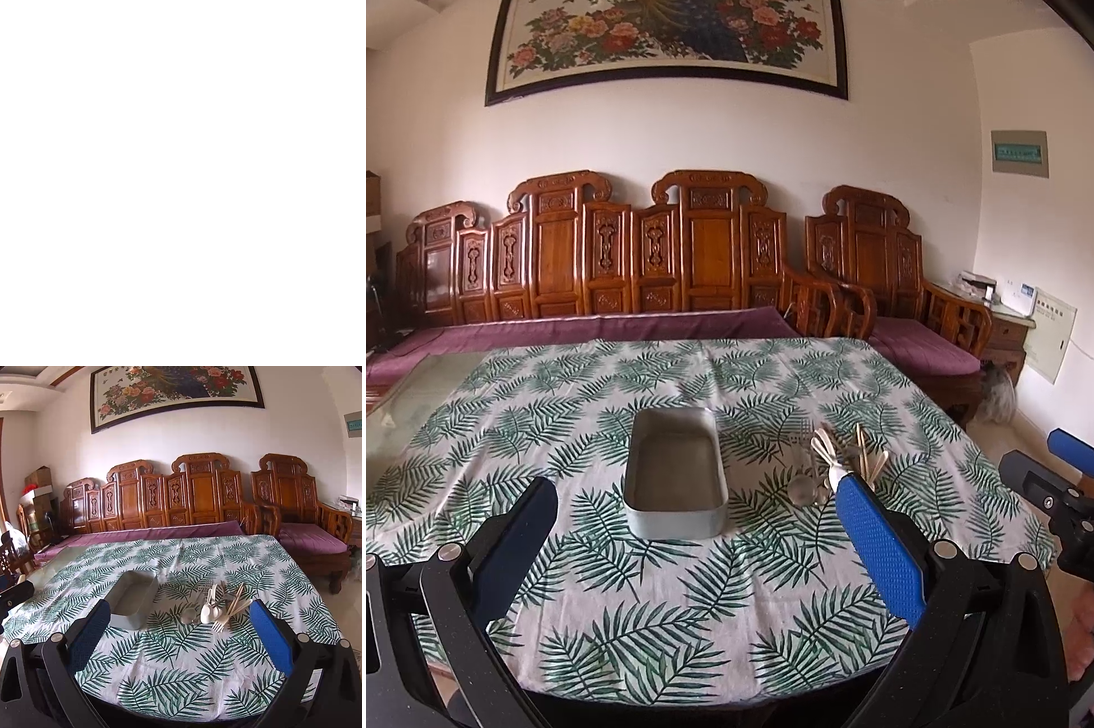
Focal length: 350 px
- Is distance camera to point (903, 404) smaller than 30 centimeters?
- nope
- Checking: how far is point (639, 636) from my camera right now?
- ~24.8 centimeters
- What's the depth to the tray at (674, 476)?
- ~46.2 centimeters
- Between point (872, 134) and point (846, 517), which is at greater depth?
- point (872, 134)
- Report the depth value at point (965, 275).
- ~166.7 centimeters
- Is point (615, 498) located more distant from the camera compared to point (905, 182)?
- nope
